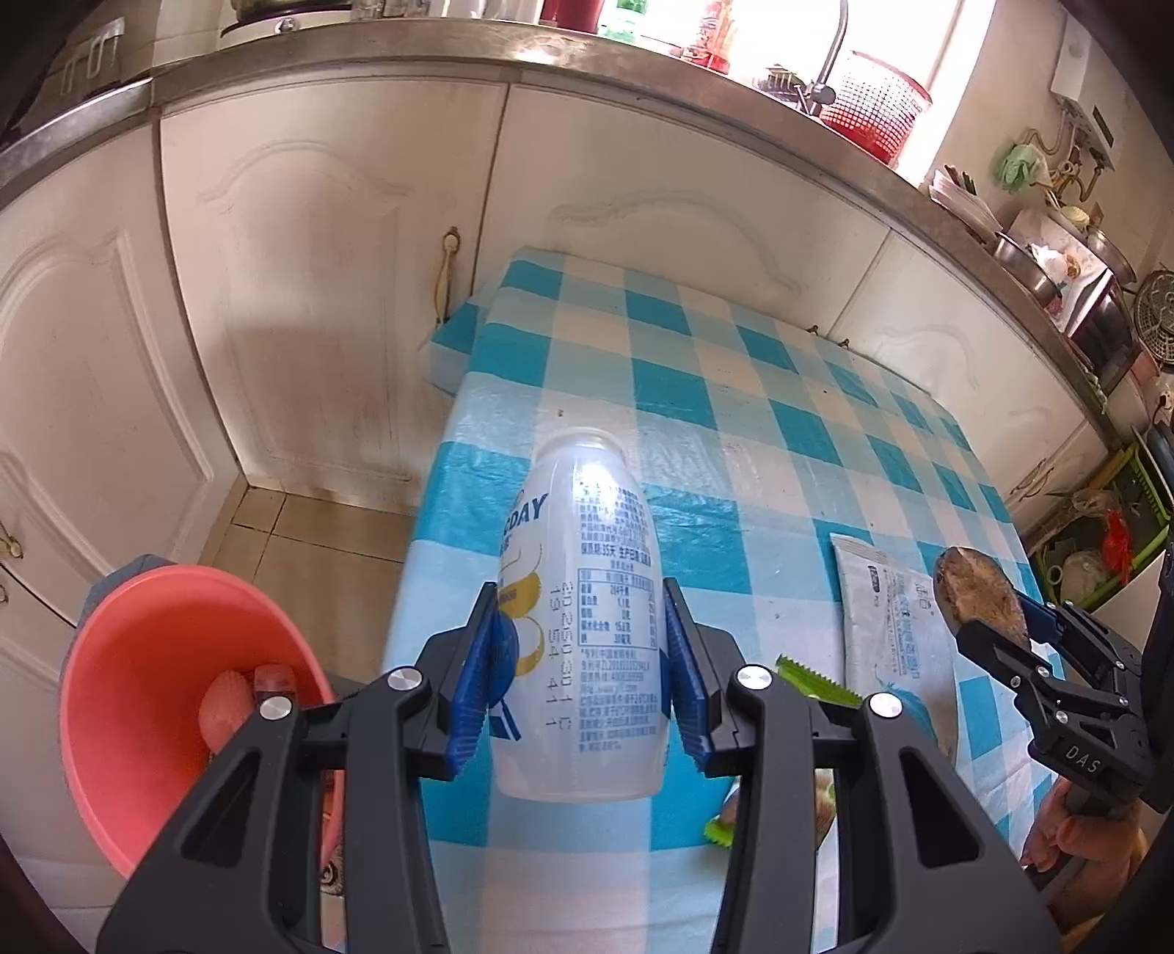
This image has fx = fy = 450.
Q: To end up at the white plastic bottle, should the white pouch be nudged left or right? Return JSON.
A: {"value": "left"}
Q: Would the gripper, opening to 2 centimeters, be too small for the white plastic bottle? Return JSON.
A: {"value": true}
Q: Seen from the camera, does the white plastic bottle have to move closer or farther to get over to the white pouch? Return JSON.
A: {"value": "farther"}
